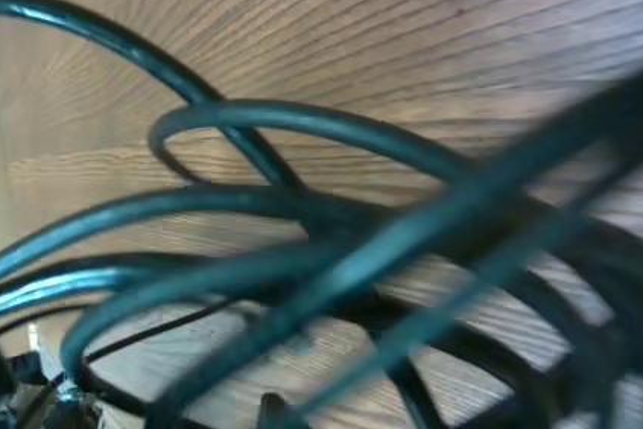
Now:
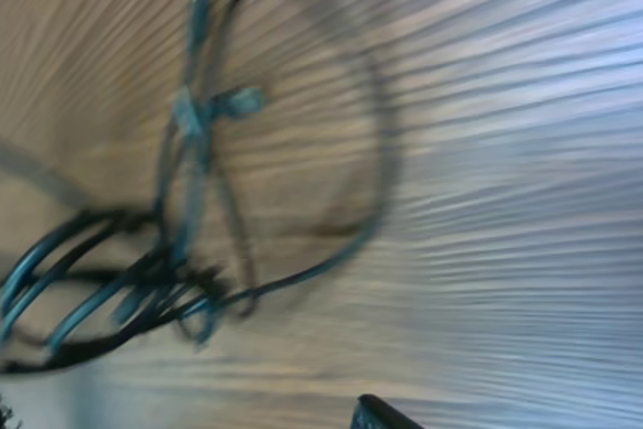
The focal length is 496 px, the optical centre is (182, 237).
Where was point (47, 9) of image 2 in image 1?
out of view
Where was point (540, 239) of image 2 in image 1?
out of view
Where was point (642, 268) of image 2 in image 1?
out of view
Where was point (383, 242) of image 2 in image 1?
out of view
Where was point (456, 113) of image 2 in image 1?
out of view
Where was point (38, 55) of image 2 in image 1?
[184, 8]
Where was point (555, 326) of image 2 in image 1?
out of view
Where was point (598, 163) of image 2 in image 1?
out of view
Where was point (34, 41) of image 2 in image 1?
out of view
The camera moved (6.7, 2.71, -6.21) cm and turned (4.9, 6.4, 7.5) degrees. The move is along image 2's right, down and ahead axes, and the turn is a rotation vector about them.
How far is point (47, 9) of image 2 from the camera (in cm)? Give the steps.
Same point in image 1: out of view, so can't triangulate
Depth ≈ 40.3 cm
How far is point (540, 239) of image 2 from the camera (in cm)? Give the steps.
Same point in image 1: out of view, so can't triangulate
Depth ≈ 18.0 cm
